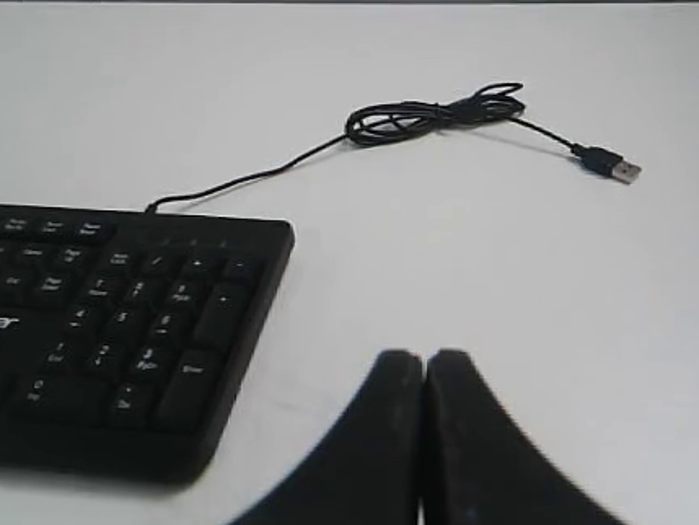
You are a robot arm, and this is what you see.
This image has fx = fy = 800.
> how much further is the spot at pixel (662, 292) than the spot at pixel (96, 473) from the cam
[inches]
The spot at pixel (662, 292) is farther from the camera than the spot at pixel (96, 473) by 2.1 in.
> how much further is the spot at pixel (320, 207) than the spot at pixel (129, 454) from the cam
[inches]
The spot at pixel (320, 207) is farther from the camera than the spot at pixel (129, 454) by 5.3 in.
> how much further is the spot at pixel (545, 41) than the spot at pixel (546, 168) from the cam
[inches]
The spot at pixel (545, 41) is farther from the camera than the spot at pixel (546, 168) by 5.1 in.
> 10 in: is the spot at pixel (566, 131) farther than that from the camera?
Yes.
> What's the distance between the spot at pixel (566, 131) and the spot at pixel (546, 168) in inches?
The distance from the spot at pixel (566, 131) to the spot at pixel (546, 168) is 1.7 in.
